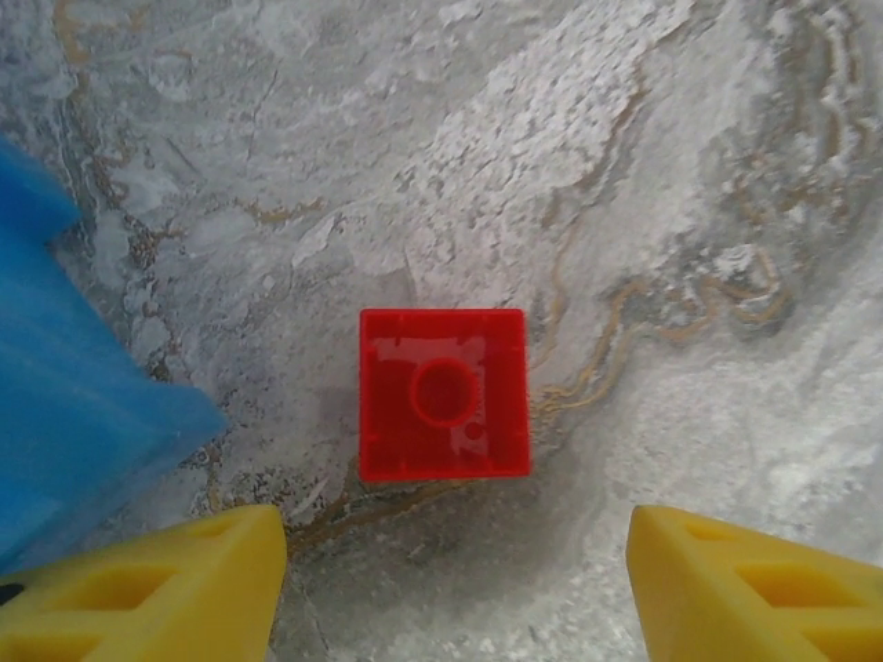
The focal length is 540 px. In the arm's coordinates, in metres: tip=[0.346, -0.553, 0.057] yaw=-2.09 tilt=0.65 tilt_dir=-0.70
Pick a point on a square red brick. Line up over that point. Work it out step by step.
Square red brick: pixel (442, 393)
Where the gripper would land: (438, 513)
Offset right in the picture ≈ -0.001 m
Offset up in the picture ≈ 0.025 m
Picture right, in the arm's axes = (cos(yaw), sin(yaw)) = (cos(-2.09), sin(-2.09)) = (-0.496, -0.868)
Picture up, in the arm's axes = (-sin(yaw), cos(yaw)) = (0.868, -0.496)
Move = offset right × picture right + offset up × picture up = -0.001 × (-0.496, -0.868) + 0.025 × (0.868, -0.496) = (0.022, -0.012) m
Target = tip + move = (0.346, -0.553) + (0.022, -0.012) = (0.368, -0.565) m
Length of the move = √(0.022² + (-0.012)²) = 0.025 m
Lined up before the move (within 0.02 m)? 0.025 ≥ 0.02, so no
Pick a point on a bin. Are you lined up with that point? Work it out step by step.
Bin: pixel (68, 402)
Where the gripper would land: (438, 513)
Offset right in the picture ≈ -0.048 m
Offset up in the picture ≈ 0.020 m
Picture right, in the arm's axes = (cos(yaw), sin(yaw)) = (cos(-2.09), sin(-2.09)) = (-0.496, -0.868)
Picture up, in the arm's axes = (-sin(yaw), cos(yaw)) = (0.868, -0.496)
Move = offset right × picture right + offset up × picture up = -0.048 × (-0.496, -0.868) + 0.020 × (0.868, -0.496) = (0.041, 0.032) m
Target = tip + move = (0.346, -0.553) + (0.041, 0.032) = (0.387, -0.521) m
Length of the move = √(0.041² + 0.032²) = 0.052 m
Lined up (within 0.02 m)? 0.052 ≥ 0.02, so no
